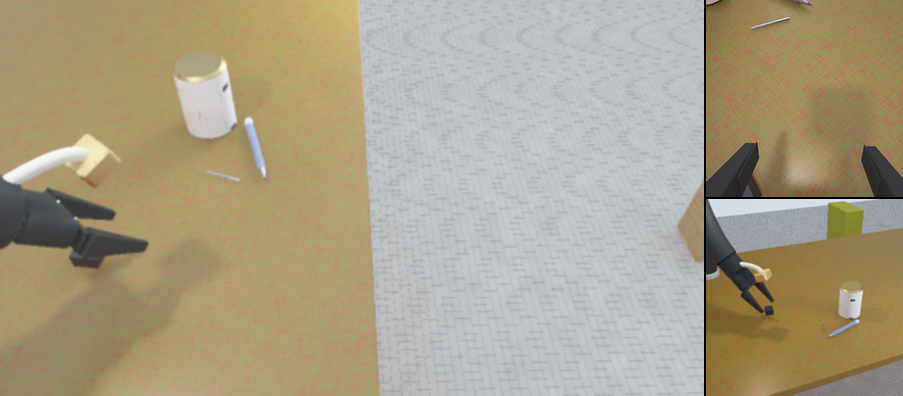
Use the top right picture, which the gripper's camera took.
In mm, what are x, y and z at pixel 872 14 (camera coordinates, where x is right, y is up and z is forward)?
(98, 121, 222)

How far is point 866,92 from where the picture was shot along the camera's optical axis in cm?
18.1

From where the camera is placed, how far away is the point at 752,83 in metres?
0.19

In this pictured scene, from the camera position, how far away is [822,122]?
0.563ft

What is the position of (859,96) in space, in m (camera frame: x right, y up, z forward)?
(0.064, 0.002, 0.180)

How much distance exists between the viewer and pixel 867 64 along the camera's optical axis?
7.64 inches

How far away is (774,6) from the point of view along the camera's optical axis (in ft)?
0.76

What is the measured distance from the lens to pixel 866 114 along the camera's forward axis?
172 millimetres

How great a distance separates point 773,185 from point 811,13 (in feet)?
0.72

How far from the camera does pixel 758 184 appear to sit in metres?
0.15

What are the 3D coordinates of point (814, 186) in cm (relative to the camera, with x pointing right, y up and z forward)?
(1.0, -8.4, 15.1)

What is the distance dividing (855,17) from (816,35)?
0.211ft

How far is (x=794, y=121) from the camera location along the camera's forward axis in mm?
174

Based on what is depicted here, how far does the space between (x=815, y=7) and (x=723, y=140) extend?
210mm

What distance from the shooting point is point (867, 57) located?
7.78 inches

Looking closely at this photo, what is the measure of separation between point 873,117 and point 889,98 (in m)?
0.03

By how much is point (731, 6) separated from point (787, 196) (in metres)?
0.26
